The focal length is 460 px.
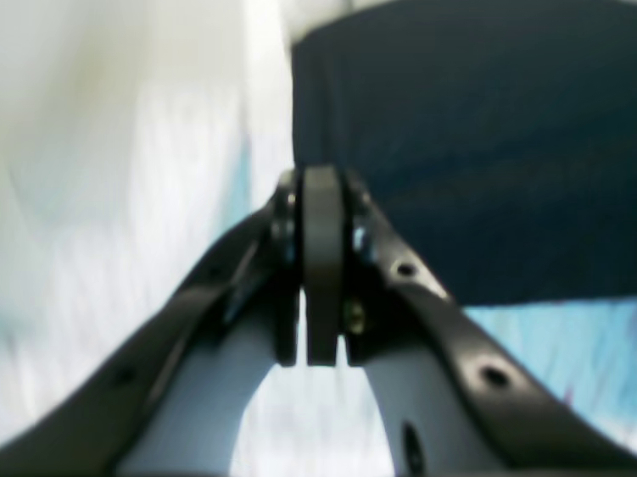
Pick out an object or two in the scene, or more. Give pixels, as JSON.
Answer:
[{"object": "t-shirt", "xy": [568, 146]}]

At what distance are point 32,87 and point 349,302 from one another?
0.475 metres

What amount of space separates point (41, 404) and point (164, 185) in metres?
0.213

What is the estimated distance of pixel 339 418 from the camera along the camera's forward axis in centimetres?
35.8

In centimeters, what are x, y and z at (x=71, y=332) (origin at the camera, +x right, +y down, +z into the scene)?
(-20.6, 7.8, 38.3)

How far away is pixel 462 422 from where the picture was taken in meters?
0.061

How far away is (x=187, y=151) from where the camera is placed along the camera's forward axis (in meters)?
0.468

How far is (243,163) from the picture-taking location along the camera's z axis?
46.2 cm

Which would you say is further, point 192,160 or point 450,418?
point 192,160

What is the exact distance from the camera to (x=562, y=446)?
0.177 ft

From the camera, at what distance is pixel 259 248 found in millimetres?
94

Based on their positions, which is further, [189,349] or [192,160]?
[192,160]

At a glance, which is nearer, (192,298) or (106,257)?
(192,298)

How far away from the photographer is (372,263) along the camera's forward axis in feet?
0.300

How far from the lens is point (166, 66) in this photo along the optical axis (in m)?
0.523

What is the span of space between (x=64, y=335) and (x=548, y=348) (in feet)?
1.325

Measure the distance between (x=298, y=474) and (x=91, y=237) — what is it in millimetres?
274

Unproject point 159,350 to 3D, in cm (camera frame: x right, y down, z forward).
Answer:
(-2.3, 1.6, 6.8)
